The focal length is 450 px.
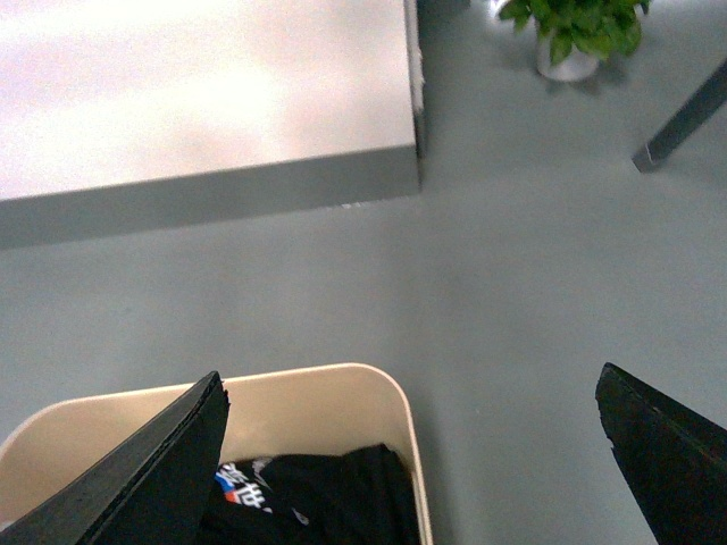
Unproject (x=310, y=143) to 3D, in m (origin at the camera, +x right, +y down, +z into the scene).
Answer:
(-0.095, -0.240, 0.808)

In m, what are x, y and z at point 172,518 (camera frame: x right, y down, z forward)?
(-0.033, 0.041, 0.077)

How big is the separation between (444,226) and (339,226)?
0.667 feet

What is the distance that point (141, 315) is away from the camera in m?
0.813

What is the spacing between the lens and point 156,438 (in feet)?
0.247

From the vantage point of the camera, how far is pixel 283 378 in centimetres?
41.2

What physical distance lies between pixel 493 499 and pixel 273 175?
65.0cm

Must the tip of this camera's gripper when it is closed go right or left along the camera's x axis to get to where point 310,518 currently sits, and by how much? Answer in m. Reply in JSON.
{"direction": "left", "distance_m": 0.065}

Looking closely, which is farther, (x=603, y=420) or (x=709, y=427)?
(x=603, y=420)

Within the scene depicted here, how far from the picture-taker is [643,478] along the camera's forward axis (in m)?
0.085

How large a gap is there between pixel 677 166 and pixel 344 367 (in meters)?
0.819

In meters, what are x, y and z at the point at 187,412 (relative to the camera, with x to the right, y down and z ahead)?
(-0.032, 0.025, 0.082)

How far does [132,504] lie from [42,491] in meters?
0.475

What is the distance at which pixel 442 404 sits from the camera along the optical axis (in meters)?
0.626

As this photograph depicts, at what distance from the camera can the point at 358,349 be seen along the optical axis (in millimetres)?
704

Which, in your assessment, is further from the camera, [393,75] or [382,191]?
[382,191]

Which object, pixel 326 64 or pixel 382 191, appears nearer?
pixel 326 64

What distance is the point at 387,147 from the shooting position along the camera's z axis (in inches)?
32.15

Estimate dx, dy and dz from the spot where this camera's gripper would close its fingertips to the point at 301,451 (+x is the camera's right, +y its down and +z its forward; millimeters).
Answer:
(-81, 180, 426)

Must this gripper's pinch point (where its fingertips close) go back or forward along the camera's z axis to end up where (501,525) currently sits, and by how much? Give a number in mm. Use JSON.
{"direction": "forward", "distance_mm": 417}

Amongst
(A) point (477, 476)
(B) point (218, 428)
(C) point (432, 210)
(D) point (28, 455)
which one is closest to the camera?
(B) point (218, 428)

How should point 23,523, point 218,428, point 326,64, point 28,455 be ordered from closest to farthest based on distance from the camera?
point 23,523 → point 218,428 → point 28,455 → point 326,64

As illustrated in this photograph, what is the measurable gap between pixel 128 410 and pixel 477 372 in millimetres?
447

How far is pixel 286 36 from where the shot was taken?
0.656 meters

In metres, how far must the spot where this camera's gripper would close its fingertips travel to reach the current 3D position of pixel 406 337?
0.612

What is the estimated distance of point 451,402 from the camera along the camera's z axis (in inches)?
24.61

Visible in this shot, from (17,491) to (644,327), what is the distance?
77.2 centimetres
